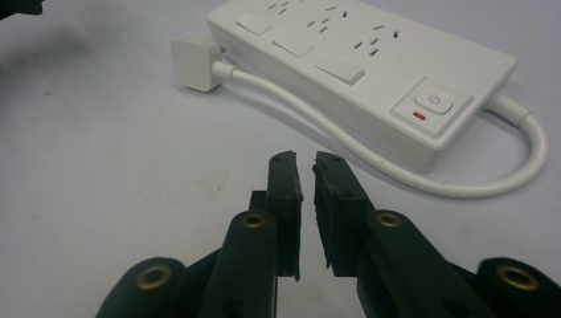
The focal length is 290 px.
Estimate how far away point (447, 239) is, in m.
0.142
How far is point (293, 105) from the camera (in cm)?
18.8
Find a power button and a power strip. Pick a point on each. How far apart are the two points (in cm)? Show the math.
Power button: at (431, 98), depth ≈ 15.7 cm
Power strip: at (400, 80), depth ≈ 17.1 cm
Offset in the image plane ≈ 1.8 cm
Depth offset = 17.1 - 15.7 = 1.4 cm
Distance = √(offset in the image plane² + depth offset²) = √(1.8² + 1.4²) = 2.3 cm
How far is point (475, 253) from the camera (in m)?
0.136
